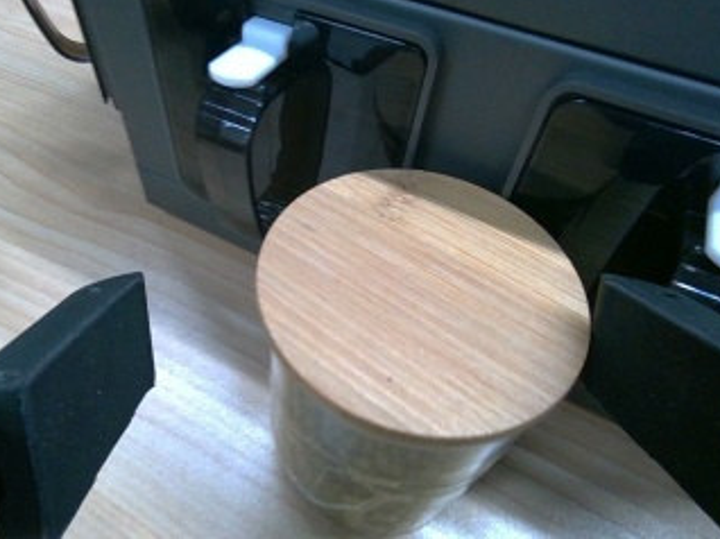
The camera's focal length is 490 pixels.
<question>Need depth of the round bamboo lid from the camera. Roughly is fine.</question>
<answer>From where the picture was taken, the round bamboo lid is about 97 millimeters away.</answer>
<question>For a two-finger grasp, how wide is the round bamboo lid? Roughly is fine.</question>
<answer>From the image, the width of the round bamboo lid is estimated at 62 millimeters.</answer>
